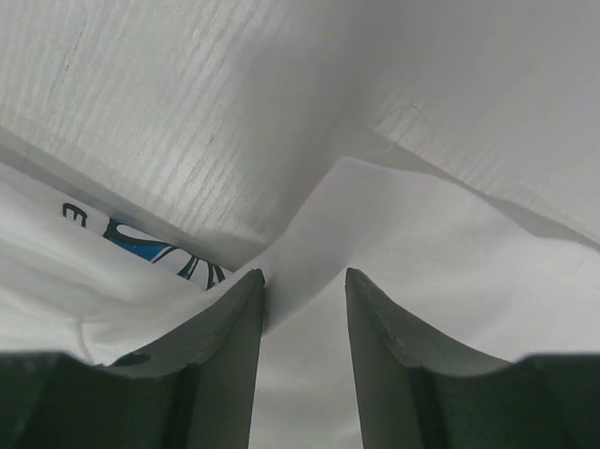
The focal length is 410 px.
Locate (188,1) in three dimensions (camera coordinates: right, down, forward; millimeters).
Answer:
(-34, -67, 125)

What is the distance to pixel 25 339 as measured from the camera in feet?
0.50

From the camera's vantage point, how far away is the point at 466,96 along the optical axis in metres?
0.14

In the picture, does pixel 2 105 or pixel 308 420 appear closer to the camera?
pixel 2 105

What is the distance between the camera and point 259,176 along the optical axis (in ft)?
0.49

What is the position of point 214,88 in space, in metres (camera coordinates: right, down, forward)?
(-0.028, -0.045, 0.136)

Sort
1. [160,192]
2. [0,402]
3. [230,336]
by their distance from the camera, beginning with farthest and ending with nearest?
1. [160,192]
2. [230,336]
3. [0,402]

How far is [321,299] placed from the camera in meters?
0.16

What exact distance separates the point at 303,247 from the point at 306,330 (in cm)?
3.8

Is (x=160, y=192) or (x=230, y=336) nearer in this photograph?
(x=230, y=336)

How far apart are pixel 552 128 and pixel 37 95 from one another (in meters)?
0.18

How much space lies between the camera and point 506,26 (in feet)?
0.42

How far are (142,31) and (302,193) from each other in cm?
7.3

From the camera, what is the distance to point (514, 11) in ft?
0.41

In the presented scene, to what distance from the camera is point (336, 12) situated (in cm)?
12.5

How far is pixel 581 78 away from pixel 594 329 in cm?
12.0

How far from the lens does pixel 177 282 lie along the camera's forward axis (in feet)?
0.51

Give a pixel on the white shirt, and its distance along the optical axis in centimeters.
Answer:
[316,226], 15.2 centimeters
